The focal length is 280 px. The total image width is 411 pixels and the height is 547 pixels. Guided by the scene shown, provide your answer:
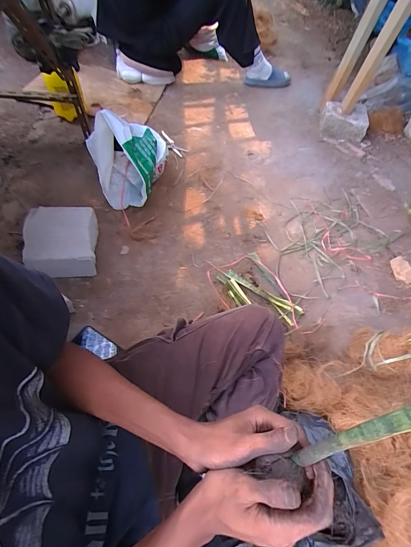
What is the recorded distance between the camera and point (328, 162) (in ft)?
4.131

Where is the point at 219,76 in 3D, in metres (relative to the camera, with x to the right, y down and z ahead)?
(0.073, -1.061, 1.524)

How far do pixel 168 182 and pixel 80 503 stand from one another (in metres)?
0.976

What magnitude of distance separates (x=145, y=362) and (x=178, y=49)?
164.1 centimetres

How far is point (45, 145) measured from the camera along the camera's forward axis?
3.701ft

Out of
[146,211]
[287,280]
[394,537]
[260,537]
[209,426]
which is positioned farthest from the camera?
[146,211]

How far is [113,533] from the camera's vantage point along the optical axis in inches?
15.25

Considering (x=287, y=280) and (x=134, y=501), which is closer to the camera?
(x=134, y=501)

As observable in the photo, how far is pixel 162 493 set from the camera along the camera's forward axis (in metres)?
0.443

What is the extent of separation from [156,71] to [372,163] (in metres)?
1.107

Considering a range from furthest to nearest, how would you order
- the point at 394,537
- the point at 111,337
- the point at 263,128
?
the point at 263,128, the point at 111,337, the point at 394,537

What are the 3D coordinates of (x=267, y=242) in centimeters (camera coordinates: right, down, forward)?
(22.0, -11.1, 100.1)

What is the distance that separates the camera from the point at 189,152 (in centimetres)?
120.7

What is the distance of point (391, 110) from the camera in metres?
1.478

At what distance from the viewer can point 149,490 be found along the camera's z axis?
43.9 cm

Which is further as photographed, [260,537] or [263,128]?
[263,128]

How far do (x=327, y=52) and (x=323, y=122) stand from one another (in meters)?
0.914

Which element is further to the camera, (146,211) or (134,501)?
(146,211)

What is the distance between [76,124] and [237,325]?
1.156 meters

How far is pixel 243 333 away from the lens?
0.599 metres

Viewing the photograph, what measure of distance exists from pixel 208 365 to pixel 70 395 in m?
0.271

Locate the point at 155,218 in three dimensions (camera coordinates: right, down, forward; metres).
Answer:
(-0.177, -0.195, 1.009)

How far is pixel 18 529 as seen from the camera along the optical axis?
257 mm
